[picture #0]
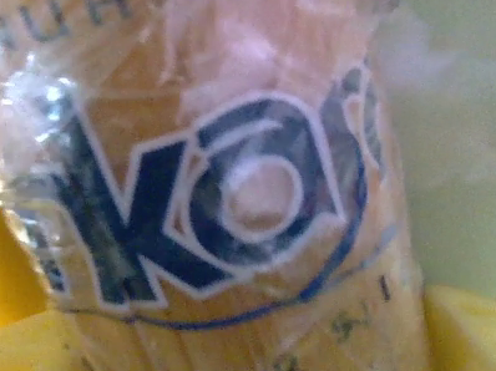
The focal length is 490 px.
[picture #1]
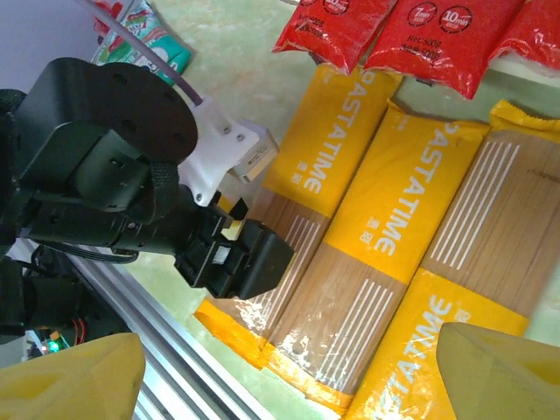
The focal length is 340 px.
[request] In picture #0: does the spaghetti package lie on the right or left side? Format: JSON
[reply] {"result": "left"}
